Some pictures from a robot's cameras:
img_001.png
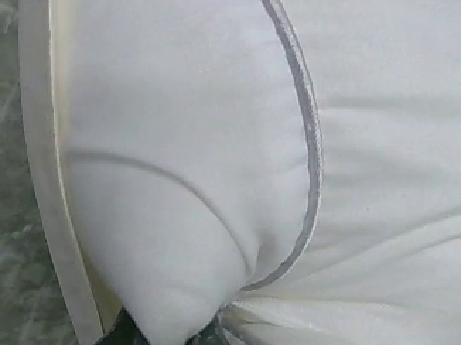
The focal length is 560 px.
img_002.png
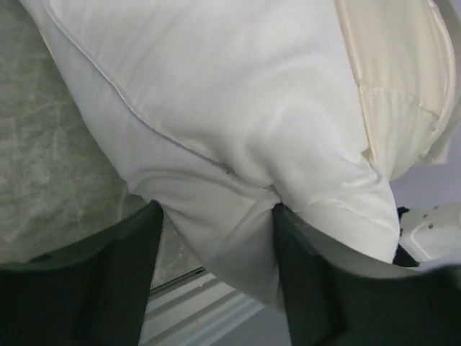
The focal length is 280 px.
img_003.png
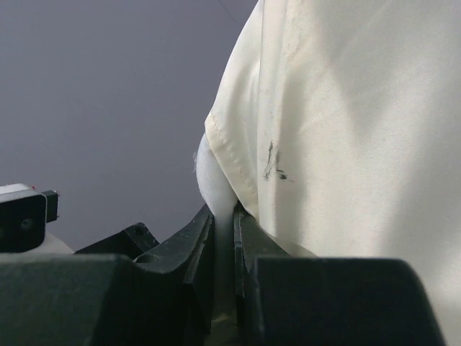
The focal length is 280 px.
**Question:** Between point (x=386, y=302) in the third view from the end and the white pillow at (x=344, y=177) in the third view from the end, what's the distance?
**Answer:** 3.4 centimetres

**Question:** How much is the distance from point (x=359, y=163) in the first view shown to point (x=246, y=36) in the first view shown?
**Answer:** 3.8 centimetres

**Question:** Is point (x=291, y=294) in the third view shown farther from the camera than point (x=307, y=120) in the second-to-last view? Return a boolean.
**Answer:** false

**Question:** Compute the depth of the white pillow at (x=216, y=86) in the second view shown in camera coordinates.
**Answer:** 13.7 centimetres

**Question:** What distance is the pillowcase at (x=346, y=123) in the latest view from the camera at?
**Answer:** 14.2 centimetres

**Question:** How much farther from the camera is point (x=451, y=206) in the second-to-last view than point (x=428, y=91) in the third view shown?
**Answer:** 22.3 centimetres

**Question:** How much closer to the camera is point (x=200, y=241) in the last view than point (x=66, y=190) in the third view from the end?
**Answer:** 2.8 centimetres

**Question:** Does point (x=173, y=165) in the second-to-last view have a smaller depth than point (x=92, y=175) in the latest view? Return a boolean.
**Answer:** true

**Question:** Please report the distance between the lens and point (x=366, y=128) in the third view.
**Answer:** 14.0 centimetres

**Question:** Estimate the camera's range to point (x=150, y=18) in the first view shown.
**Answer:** 11.9 centimetres

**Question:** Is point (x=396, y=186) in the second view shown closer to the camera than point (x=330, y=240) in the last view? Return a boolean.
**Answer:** false

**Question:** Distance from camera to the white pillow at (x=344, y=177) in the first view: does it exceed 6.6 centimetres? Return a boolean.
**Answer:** true

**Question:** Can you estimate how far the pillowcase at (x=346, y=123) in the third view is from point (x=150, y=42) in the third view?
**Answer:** 64.4 centimetres

